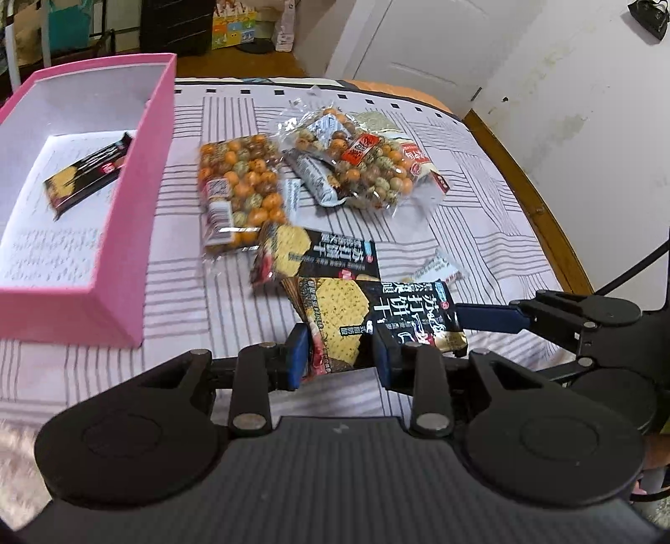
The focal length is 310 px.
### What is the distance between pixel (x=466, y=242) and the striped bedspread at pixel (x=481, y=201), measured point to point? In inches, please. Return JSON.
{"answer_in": 4.4}

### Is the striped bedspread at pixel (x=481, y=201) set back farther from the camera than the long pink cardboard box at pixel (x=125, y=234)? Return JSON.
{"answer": true}

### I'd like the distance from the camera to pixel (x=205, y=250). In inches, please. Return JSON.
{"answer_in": 9.9}

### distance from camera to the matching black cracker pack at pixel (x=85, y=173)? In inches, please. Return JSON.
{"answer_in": 9.6}

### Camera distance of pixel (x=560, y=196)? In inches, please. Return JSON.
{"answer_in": 50.3}

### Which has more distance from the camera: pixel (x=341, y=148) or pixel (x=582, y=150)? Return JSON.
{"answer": "pixel (x=582, y=150)"}

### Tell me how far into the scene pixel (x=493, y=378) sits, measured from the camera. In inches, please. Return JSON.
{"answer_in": 2.9}

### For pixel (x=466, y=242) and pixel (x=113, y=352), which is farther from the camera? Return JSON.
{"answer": "pixel (x=466, y=242)"}

